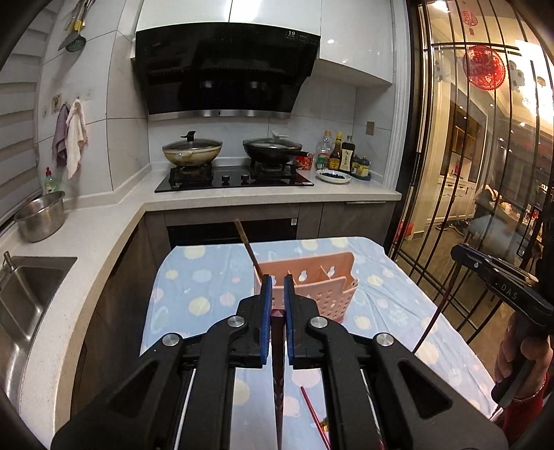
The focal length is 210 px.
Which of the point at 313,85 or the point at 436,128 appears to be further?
the point at 436,128

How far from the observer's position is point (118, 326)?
0.412 m

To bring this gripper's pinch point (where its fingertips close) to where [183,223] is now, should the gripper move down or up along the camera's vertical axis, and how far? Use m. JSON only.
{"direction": "up", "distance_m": 0.040}

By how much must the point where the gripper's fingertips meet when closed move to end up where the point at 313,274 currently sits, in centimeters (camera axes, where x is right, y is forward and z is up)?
(6.5, 24.6, -5.6)

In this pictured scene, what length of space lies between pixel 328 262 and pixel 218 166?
1093 mm

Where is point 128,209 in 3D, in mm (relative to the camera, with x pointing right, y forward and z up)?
(-558, 653, 55)

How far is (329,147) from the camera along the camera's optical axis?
53.86 inches

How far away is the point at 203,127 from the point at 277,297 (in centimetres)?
124.2

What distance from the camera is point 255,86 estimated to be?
1.020m

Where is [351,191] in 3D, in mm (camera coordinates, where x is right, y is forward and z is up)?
(371, 1018, 168)

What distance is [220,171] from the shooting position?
1148 mm

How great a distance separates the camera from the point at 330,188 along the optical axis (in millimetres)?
1028

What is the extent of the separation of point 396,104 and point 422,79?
0.266 meters

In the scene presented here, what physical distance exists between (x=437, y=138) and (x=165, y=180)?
2.543m

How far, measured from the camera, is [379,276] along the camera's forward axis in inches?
21.28

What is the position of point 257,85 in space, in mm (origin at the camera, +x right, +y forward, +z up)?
(-112, 1019, 787)

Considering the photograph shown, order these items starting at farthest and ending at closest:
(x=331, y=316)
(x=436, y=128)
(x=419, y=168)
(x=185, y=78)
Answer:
(x=436, y=128)
(x=419, y=168)
(x=185, y=78)
(x=331, y=316)

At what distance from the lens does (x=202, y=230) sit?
871mm

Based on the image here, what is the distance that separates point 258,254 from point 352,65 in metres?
1.074

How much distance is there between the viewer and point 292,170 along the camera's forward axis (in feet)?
3.686

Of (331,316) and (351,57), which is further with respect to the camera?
(351,57)

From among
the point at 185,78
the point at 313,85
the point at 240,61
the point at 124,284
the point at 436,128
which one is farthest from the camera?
the point at 436,128

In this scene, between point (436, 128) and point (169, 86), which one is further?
point (436, 128)

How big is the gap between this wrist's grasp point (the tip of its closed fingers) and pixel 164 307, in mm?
374

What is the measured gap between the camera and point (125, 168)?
2.587ft

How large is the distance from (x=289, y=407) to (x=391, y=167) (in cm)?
127.2

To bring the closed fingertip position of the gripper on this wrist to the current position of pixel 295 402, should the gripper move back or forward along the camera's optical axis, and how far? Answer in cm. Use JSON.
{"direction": "forward", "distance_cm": 11.2}
